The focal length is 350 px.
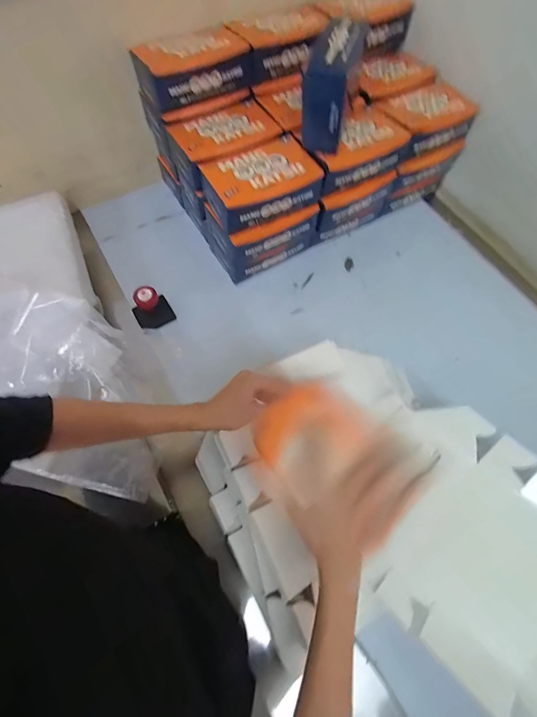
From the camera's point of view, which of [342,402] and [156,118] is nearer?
[342,402]

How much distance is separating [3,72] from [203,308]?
461mm

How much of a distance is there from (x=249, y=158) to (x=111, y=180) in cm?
37.0

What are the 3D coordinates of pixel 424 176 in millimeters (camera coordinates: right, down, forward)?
(320, -373, 718)

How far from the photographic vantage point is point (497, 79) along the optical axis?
30.63 inches

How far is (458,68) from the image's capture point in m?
0.782

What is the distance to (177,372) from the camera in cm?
62.4

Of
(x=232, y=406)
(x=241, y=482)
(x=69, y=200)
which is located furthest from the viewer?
(x=69, y=200)

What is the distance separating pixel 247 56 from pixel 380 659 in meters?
1.192

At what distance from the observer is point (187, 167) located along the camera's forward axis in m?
0.633

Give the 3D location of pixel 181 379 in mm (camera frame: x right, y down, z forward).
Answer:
(-155, 37, 621)

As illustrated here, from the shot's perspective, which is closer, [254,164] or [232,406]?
[232,406]

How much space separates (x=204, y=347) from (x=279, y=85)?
50.6 cm

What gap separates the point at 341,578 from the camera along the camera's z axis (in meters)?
0.367

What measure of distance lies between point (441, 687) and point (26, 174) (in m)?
1.228

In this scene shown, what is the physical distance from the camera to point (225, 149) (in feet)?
1.908

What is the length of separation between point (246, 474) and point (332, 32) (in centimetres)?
64.2

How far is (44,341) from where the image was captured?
0.523m

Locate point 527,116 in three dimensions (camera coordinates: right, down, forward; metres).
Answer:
(0.595, -0.558, 0.807)

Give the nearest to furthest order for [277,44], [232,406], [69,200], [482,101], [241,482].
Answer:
[232,406], [241,482], [277,44], [69,200], [482,101]

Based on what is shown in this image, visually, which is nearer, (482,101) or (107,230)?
(107,230)

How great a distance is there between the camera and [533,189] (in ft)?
2.829

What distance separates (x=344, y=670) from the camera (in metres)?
0.318
